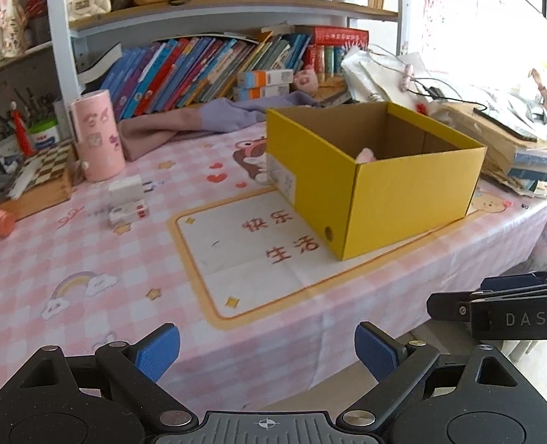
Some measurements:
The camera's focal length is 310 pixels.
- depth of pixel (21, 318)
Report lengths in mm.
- It's roughly 258 millimetres from the lens.
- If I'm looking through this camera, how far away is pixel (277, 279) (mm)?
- I'd estimate 316 millimetres.
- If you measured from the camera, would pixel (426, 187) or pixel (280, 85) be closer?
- Pixel (426, 187), I think.
